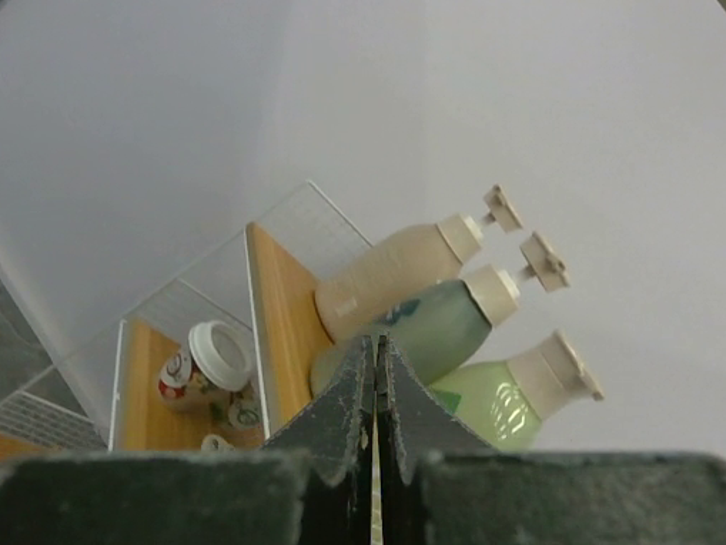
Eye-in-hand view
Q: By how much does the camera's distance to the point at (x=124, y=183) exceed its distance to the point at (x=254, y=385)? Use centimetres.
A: 22.0
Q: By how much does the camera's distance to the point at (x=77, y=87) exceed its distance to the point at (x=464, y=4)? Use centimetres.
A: 11.7
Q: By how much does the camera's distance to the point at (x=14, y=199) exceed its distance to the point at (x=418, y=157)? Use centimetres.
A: 12.6
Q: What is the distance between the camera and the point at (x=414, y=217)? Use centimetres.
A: 69.5
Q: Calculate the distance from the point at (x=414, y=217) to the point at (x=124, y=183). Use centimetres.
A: 40.3
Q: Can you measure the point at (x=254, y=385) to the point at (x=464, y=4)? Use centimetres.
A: 50.1
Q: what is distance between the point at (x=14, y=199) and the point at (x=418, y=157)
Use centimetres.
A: 58.4
